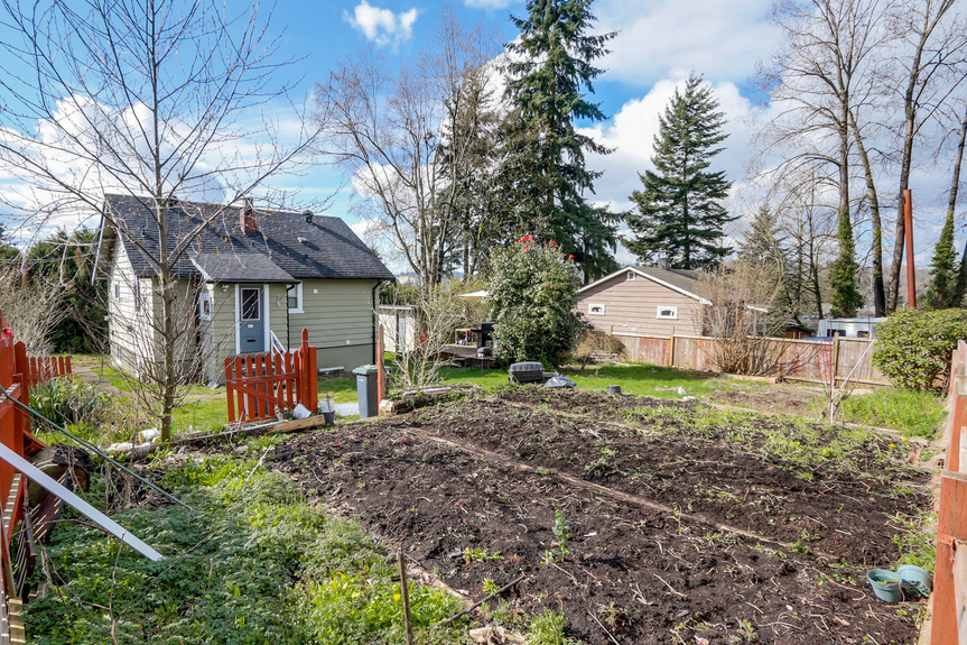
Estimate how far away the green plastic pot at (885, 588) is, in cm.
298.0
